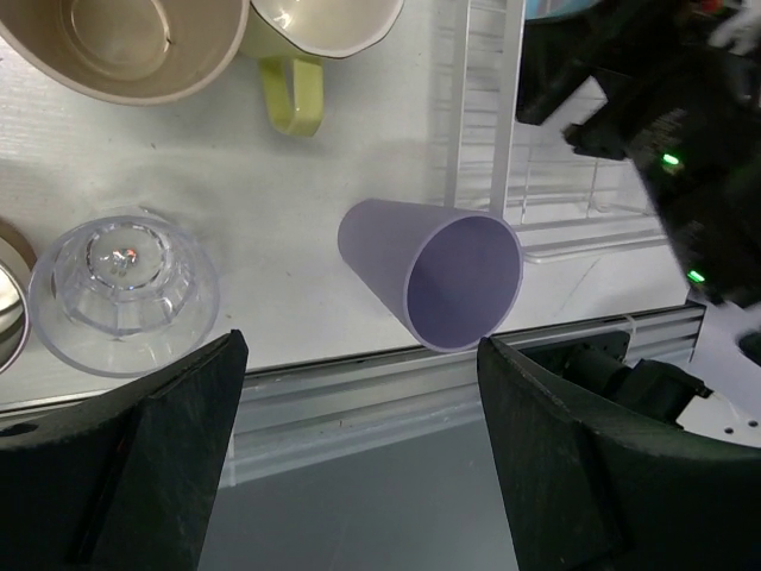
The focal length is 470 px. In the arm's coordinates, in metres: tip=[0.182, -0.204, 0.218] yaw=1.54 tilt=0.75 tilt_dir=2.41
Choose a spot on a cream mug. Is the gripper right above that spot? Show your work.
Cream mug: at (341, 24)
Going straight down, the gripper lands at: (216, 226)
Gap right in the image ~ 0.056 m
Gap up in the image ~ 0.117 m
Image right, in the arm's axes = (cos(yaw), sin(yaw)) = (cos(1.54), sin(1.54)) = (0.031, 1.000)
Image up, in the arm's axes = (-sin(yaw), cos(yaw)) = (-1.000, 0.031)
Move = gap right * image right + gap up * image up = 0.056 * (0.031, 1.000) + 0.117 * (-1.000, 0.031) = (-0.115, 0.060) m
New position = tip + move = (0.182, -0.204) + (-0.115, 0.060) = (0.067, -0.144) m
Distance to move = sqrt((-0.115)**2 + 0.060**2) = 0.130 m
Lined up (within 0.02 m)? 0.130 >= 0.02, so no
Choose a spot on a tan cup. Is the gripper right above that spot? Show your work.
Tan cup: at (131, 52)
Going straight down, the gripper lands at: (216, 226)
Gap right in the image ~ -0.038 m
Gap up in the image ~ 0.106 m
Image right, in the arm's axes = (cos(yaw), sin(yaw)) = (cos(1.54), sin(1.54)) = (0.031, 1.000)
Image up, in the arm's axes = (-sin(yaw), cos(yaw)) = (-1.000, 0.031)
Move = gap right * image right + gap up * image up = -0.038 * (0.031, 1.000) + 0.106 * (-1.000, 0.031) = (-0.107, -0.035) m
New position = tip + move = (0.182, -0.204) + (-0.107, -0.035) = (0.075, -0.239) m
Distance to move = sqrt((-0.107)**2 + (-0.035)**2) = 0.113 m
Lined up (within 0.02 m)? 0.113 >= 0.02, so no
